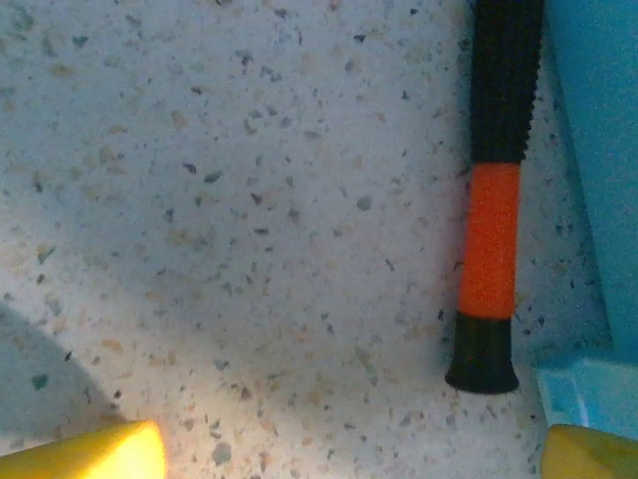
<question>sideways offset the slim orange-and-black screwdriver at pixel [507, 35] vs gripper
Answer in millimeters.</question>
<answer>right: 31</answer>
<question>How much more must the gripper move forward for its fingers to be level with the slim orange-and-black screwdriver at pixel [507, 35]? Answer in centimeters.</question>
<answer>3.8</answer>
